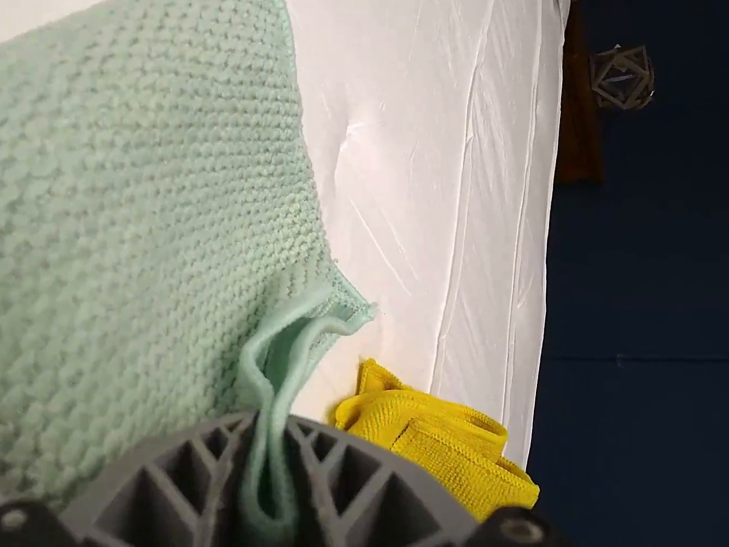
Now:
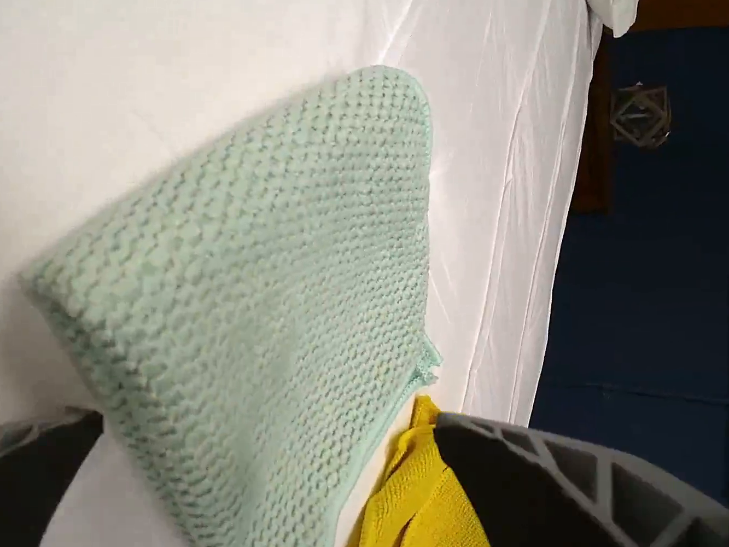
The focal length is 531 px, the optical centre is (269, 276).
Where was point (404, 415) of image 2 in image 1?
[340, 377]
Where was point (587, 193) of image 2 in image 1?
[577, 163]
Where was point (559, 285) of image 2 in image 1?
[555, 259]
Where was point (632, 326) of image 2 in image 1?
[639, 291]
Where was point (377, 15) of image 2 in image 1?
out of view
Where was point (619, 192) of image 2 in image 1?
[610, 158]
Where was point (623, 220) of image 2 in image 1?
[617, 185]
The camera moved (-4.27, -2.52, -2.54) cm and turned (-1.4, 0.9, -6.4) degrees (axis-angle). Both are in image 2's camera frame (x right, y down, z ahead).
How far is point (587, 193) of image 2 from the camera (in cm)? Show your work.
Same point in image 1: (577, 163)
Lens distortion: too large to triangulate
Depth: about 186.0 cm
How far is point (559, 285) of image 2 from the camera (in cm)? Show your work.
Same point in image 1: (555, 259)
Lens distortion: too large to triangulate
Depth: about 175.6 cm
